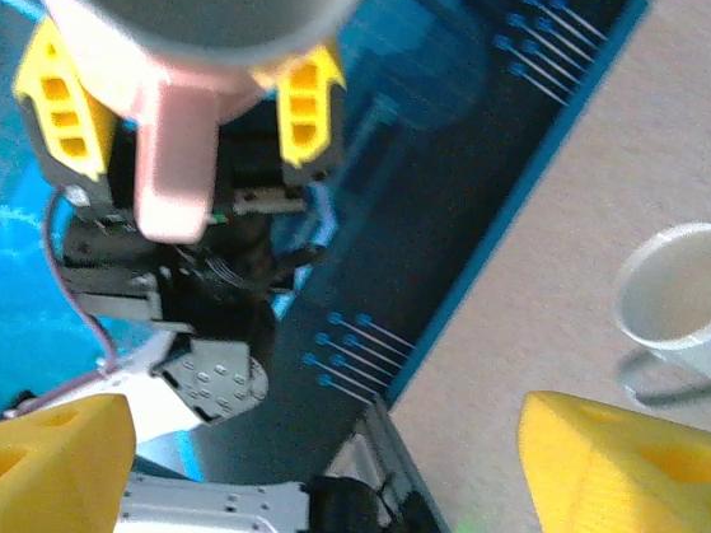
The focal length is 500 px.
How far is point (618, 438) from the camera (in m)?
0.07
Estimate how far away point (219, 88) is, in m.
0.12
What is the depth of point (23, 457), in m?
0.07
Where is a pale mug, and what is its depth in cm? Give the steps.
Pixel: (669, 281)
Endpoints: (669, 229), (669, 405)
Span in pixels = 405 - 229 = 176 px
Actual span: about 11.0 cm
Distance from the camera = focal length * actual span / span in pixels = 500 * 11.0 / 176 = 31.2 cm
